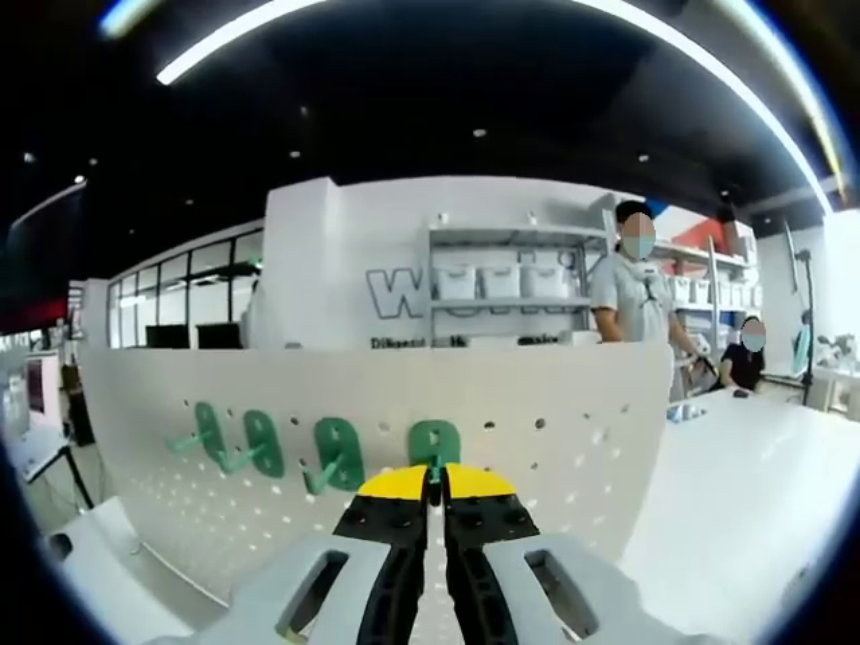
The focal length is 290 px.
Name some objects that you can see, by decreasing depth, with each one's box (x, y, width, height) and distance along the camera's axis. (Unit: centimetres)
1. black monitor: [198, 322, 44, 27], 279.3 cm
2. metal shelf: [430, 224, 177, 25], 217.6 cm
3. metal shelf: [430, 297, 160, 13], 199.4 cm
4. white storage bin: [435, 266, 41, 34], 198.7 cm
5. white storage bin: [478, 265, 42, 33], 197.6 cm
6. white storage bin: [520, 265, 50, 33], 194.6 cm
7. green plastic hook: [407, 419, 54, 63], 13.5 cm
8. white pegboard: [82, 344, 590, 298], 13.1 cm

